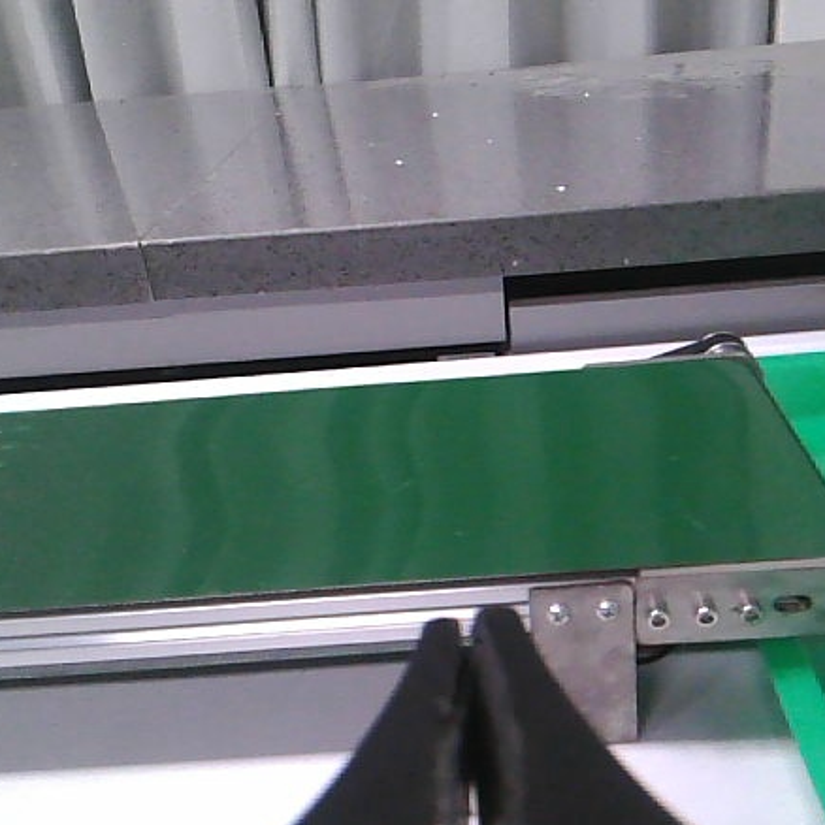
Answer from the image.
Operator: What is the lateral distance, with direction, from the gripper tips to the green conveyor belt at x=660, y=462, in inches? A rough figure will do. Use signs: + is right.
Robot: 3
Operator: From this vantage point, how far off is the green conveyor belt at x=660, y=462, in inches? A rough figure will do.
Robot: 14
